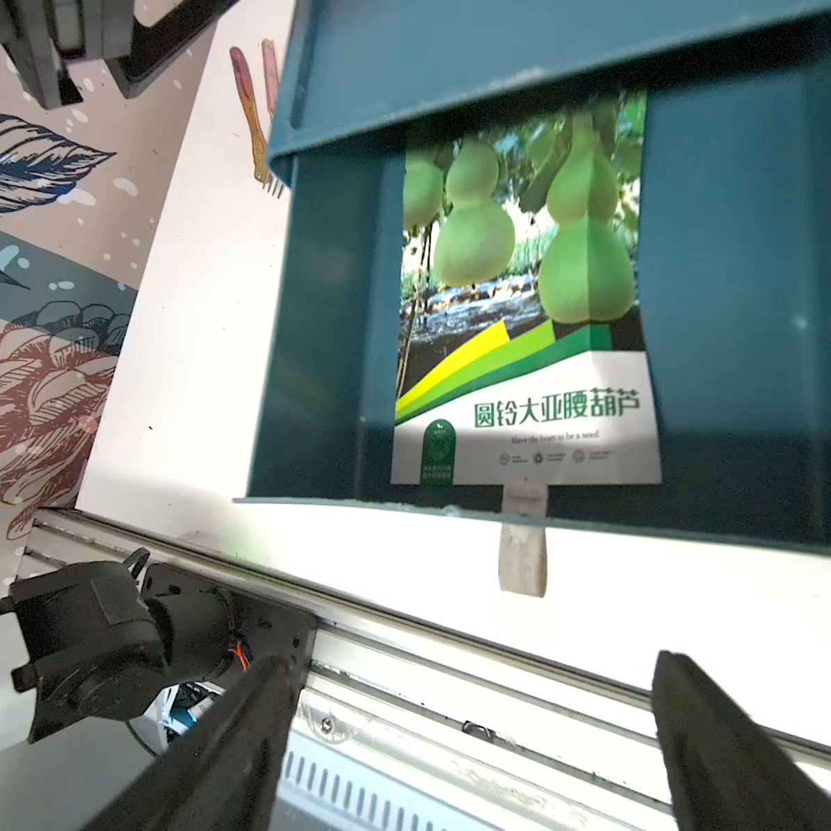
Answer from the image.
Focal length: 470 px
How far does the arm still need to advance before the fingertips are even with the rail at pixel (x=522, y=683) (centimeters)? Roughly is fine. Reply in plain English.
14 cm from the fingertips.
Tell me the horizontal and vertical moves to align the end effector with the rail at pixel (x=522, y=683). In centimeters, please. Roughly is fine. Reply in plain English.
3 cm right and 20 cm down, then it's aligned.
